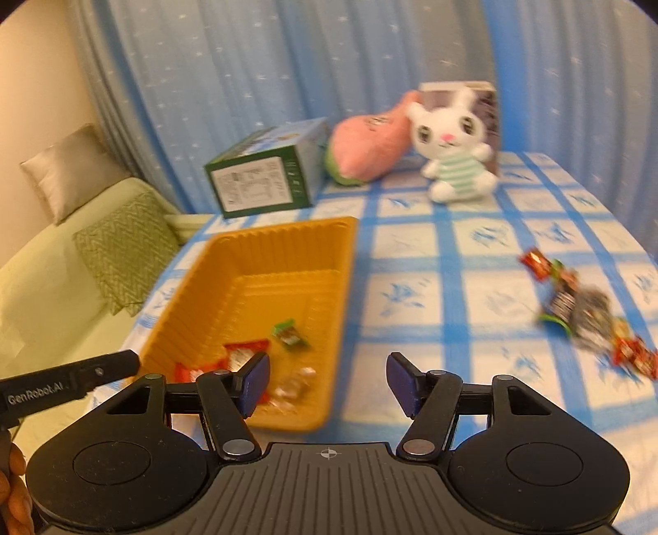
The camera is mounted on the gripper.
(1) So how far away from us is the spot at pixel column 202, row 187 in this picture?
Solution: 123.3 centimetres
(2) So how far away from us is the spot at pixel column 578, row 243 in this picture?
Solution: 32.7 centimetres
(3) So how far away from us is the spot at pixel column 462, row 265 in this picture?
Solution: 35.8 centimetres
